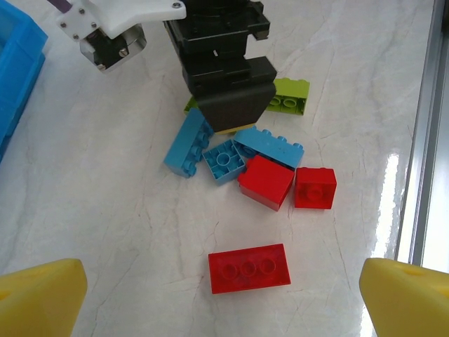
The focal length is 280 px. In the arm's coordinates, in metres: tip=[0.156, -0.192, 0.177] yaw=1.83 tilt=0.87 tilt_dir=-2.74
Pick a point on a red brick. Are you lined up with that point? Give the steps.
Red brick: pixel (249, 268)
Where the gripper would land if lowered straight down: (251, 280)
Error right in the image ≈ -0.001 m
Error up in the image ≈ 0.009 m
Image right, in the arm's axes = (cos(yaw), sin(yaw)) = (cos(1.83), sin(1.83)) = (-0.256, 0.967)
Image up, in the arm's axes = (-sin(yaw), cos(yaw)) = (-0.967, -0.256)
Move = error right × image right + error up × image up = -0.001 × (-0.256, 0.967) + 0.009 × (-0.967, -0.256) = (-0.008, -0.003) m
Goal = tip + move = (0.156, -0.192) + (-0.008, -0.003) = (0.148, -0.195) m
Length of the move = √((-0.008)² + (-0.003)²) = 0.009 m
Lined up (within 0.02 m)? 0.009 < 0.02, so yes
